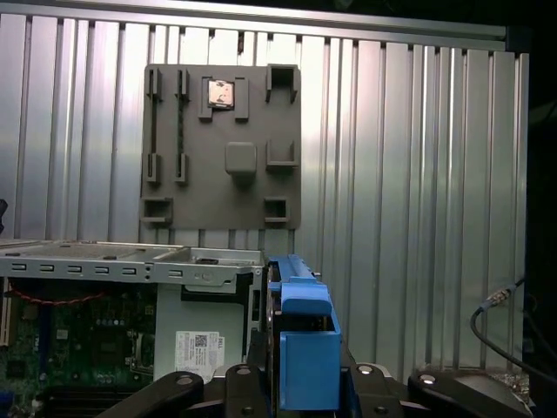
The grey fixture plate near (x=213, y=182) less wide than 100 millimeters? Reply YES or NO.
NO
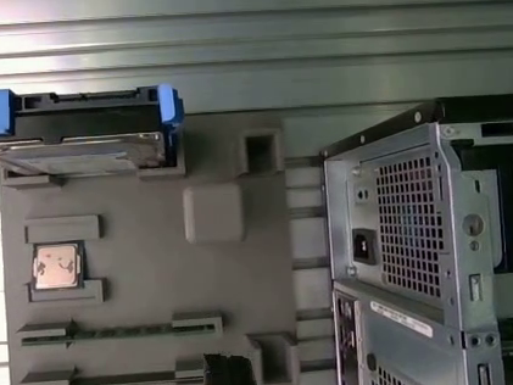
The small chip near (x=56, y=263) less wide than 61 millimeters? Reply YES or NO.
YES
